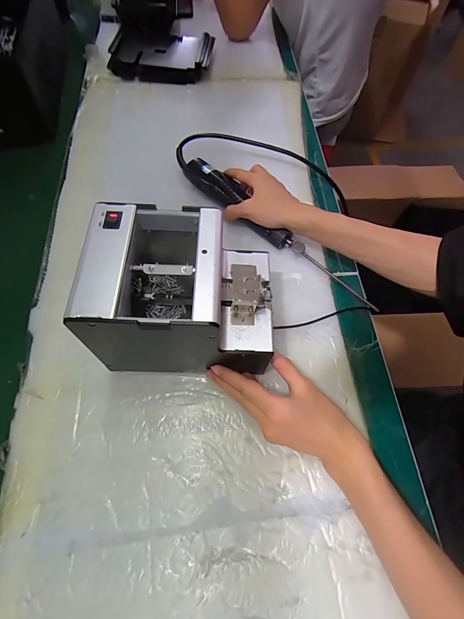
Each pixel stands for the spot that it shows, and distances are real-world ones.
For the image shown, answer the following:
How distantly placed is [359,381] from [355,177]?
0.94 m

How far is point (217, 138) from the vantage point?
523mm

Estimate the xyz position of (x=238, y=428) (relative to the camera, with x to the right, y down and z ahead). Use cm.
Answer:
(0.7, 13.3, 35.3)

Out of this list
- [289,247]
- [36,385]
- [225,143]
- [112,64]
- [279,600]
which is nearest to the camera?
[279,600]

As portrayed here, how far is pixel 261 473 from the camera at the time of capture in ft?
1.10

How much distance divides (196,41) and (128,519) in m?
0.85

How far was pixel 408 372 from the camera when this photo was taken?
0.81 meters

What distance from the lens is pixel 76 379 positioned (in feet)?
1.21

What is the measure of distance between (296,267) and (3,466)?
0.42 meters

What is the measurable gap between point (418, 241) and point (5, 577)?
1.795ft

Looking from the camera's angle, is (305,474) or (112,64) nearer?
(305,474)

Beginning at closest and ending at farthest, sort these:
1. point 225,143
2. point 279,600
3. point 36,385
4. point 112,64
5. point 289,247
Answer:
1. point 279,600
2. point 36,385
3. point 289,247
4. point 225,143
5. point 112,64

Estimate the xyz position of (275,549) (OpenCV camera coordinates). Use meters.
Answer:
(0.042, 0.232, 0.307)

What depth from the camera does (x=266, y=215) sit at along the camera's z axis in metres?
0.42

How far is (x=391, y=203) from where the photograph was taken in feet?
3.23

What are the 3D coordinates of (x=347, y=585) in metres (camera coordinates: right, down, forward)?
(0.107, 0.256, 0.295)

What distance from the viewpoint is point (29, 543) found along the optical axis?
299 millimetres

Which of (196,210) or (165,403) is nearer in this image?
(196,210)

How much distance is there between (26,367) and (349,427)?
1.208 ft

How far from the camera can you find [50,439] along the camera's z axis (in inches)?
13.38

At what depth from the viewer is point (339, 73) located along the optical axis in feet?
2.52

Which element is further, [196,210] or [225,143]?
[225,143]

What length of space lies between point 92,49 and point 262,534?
33.89 inches
